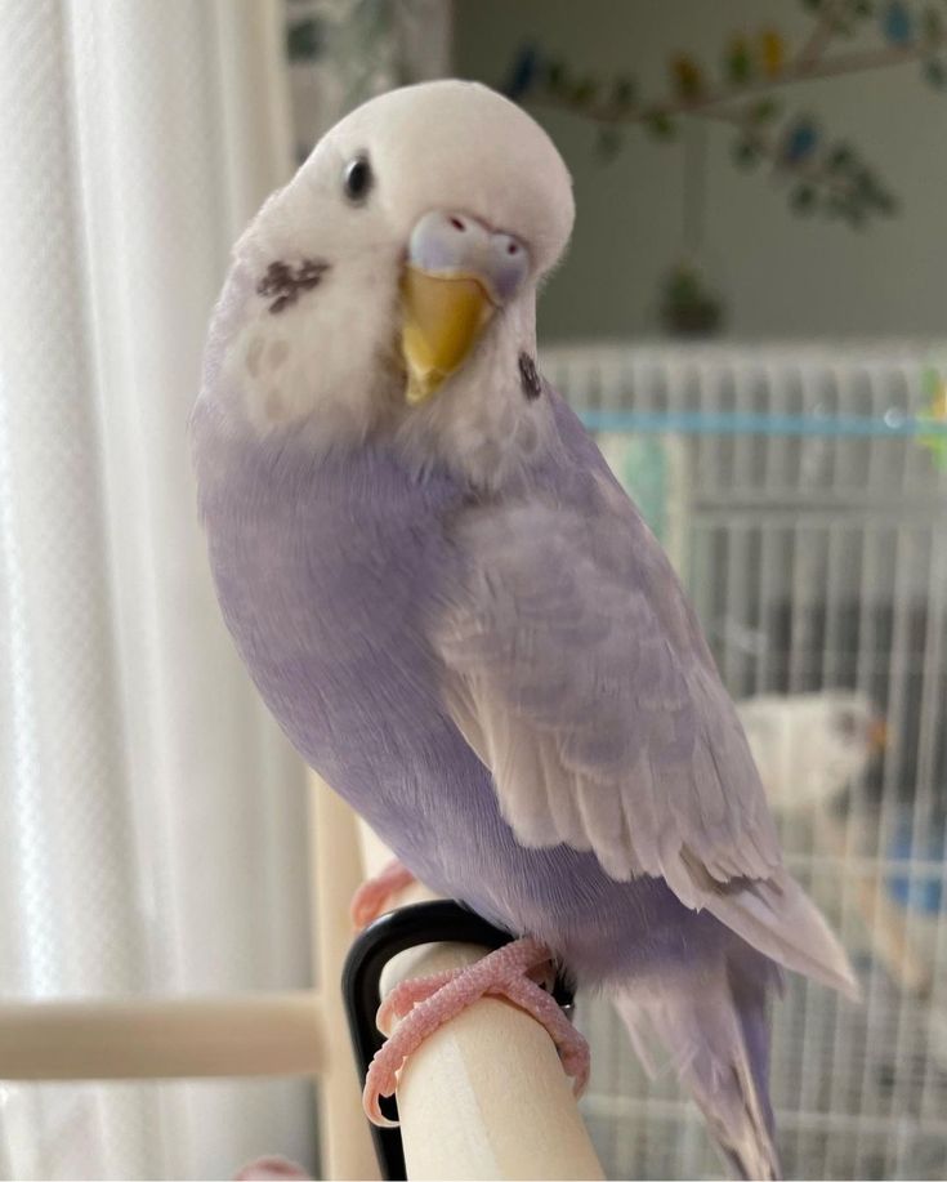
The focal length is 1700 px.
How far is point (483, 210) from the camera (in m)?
0.202
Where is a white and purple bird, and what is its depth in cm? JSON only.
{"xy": [486, 600], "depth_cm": 22.4}
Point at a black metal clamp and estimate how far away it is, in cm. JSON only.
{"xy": [370, 980], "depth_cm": 24.5}
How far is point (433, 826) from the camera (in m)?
0.239
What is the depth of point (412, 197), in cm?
20.3
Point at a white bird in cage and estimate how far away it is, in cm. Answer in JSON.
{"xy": [812, 744], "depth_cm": 58.2}
